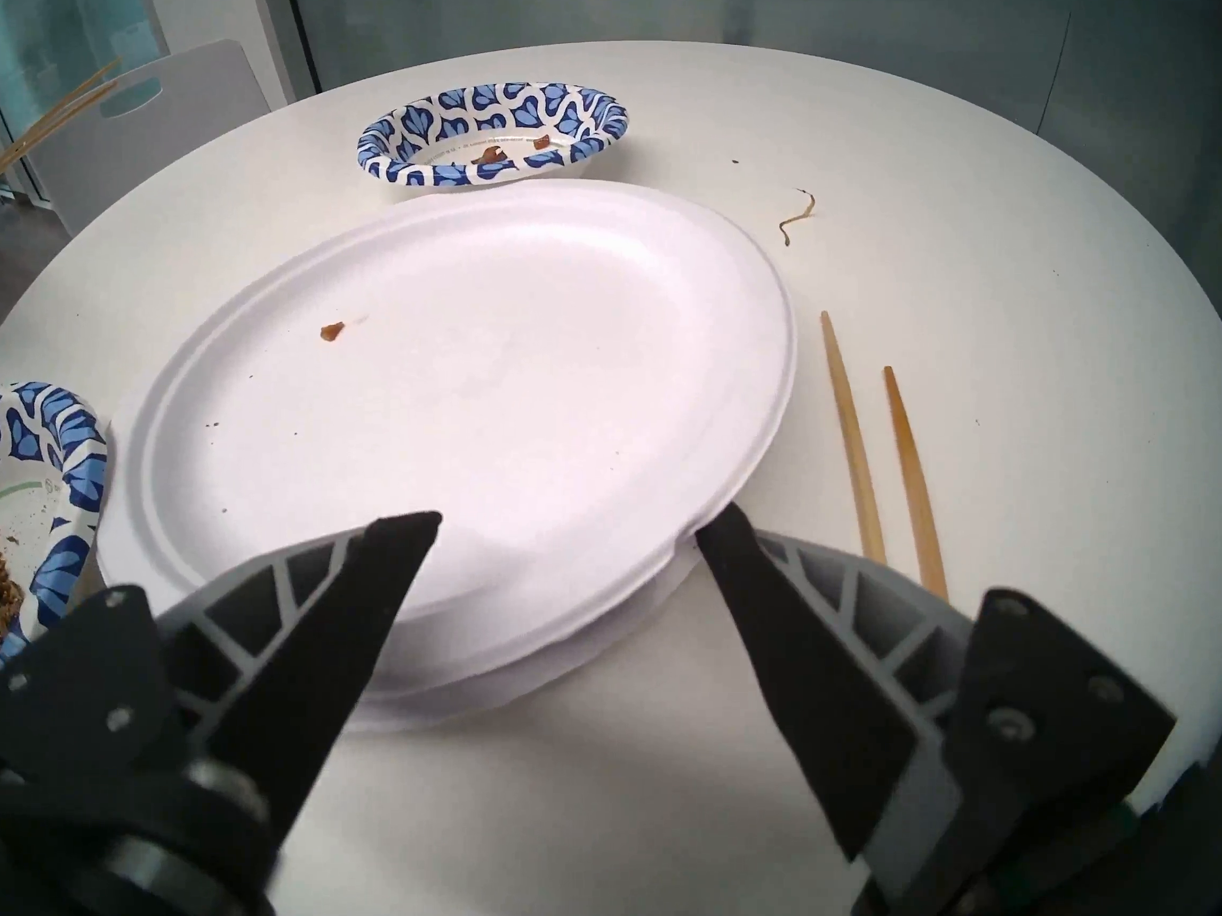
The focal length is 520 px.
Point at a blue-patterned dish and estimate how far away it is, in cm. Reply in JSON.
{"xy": [429, 142], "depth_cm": 38.8}
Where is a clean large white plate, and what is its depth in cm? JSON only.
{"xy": [561, 362], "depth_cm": 20.7}
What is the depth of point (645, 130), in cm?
41.8
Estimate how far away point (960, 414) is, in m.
0.189
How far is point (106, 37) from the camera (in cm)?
136.4
